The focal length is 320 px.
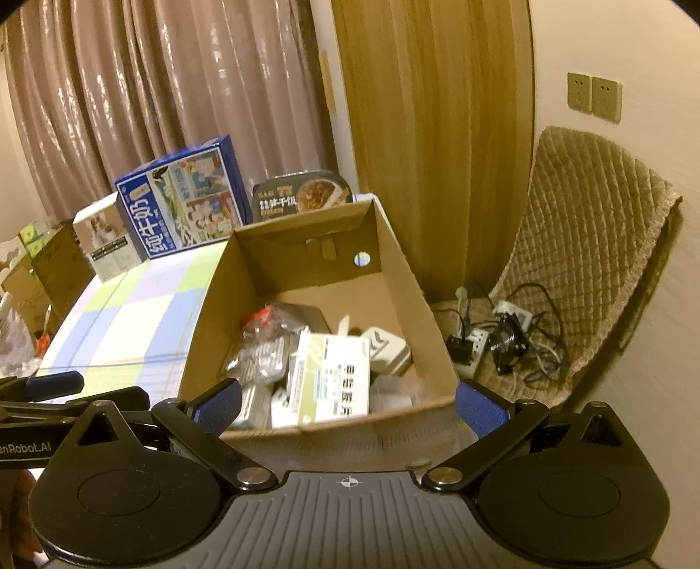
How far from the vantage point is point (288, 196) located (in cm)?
62.2

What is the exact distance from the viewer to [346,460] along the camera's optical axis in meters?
0.23

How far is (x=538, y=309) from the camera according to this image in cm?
73.6

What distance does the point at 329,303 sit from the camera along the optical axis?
0.49 m

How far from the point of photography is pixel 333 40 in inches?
23.52

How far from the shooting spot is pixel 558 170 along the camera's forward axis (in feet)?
1.91

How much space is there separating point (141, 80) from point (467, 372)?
1742 millimetres

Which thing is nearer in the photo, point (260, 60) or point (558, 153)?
point (558, 153)

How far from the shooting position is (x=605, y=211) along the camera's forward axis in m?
0.47

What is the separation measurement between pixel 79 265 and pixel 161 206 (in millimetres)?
1033

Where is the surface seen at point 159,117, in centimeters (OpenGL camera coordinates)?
(-88.5, 86.7, -116.4)

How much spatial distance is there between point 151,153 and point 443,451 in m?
1.72

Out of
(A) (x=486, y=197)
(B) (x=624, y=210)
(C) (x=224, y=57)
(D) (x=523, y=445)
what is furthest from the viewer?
(C) (x=224, y=57)

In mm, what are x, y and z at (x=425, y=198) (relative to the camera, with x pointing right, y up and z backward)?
(199, 270, -808)

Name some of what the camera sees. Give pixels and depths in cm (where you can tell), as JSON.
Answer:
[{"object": "crinkled clear plastic packet", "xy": [262, 345]}, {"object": "white medicine carton", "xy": [332, 372], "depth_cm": 29.9}]

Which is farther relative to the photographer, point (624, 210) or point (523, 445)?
point (624, 210)

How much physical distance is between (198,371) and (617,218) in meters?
0.69

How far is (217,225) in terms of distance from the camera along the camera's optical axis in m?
0.68
